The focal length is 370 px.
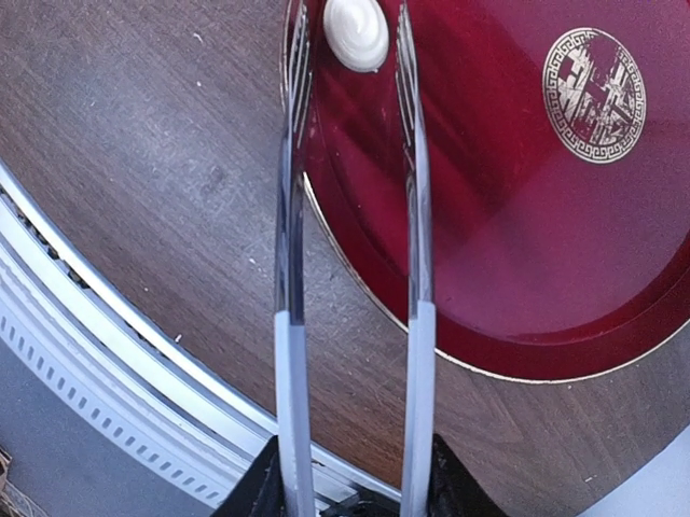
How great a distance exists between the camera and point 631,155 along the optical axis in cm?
15.1

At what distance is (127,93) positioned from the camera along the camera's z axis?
0.146m

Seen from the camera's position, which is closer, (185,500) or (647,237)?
(647,237)

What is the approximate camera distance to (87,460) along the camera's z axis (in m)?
0.231

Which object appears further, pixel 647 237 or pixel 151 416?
pixel 151 416

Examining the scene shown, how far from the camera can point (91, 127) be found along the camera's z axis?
0.150 metres

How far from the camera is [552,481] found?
24.2 cm

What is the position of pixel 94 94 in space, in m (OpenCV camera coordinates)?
(-0.133, -0.084, 0.144)

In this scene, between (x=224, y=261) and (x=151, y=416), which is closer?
(x=224, y=261)

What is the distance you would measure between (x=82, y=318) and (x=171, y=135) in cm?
13.3

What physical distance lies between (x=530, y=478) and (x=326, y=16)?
341mm

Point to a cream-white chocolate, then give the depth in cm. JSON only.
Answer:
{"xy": [356, 32], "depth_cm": 12.6}

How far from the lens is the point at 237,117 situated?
152 millimetres

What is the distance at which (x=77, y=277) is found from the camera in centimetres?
17.8

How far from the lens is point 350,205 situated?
0.521ft

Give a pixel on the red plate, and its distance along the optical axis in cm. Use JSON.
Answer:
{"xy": [518, 215], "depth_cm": 16.3}

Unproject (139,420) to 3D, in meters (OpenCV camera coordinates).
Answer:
(-0.148, 0.116, 0.209)

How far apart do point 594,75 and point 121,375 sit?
1.065ft

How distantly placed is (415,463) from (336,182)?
11.5 cm
